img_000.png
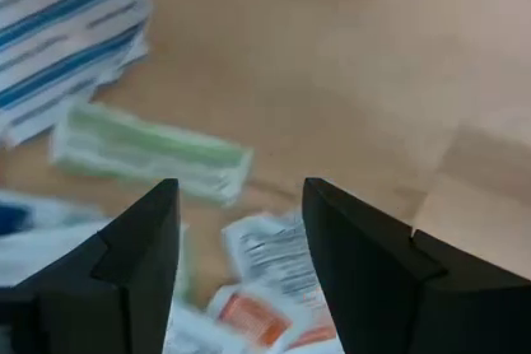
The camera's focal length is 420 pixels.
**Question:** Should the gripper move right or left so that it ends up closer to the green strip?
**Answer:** Left

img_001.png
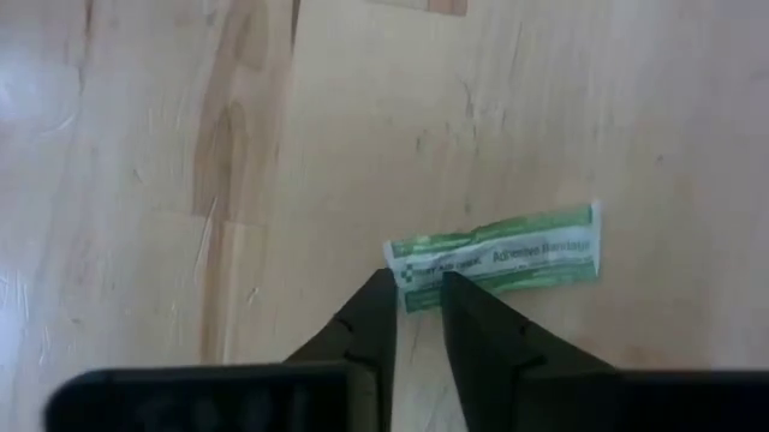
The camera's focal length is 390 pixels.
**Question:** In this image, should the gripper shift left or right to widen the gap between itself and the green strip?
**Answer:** Left

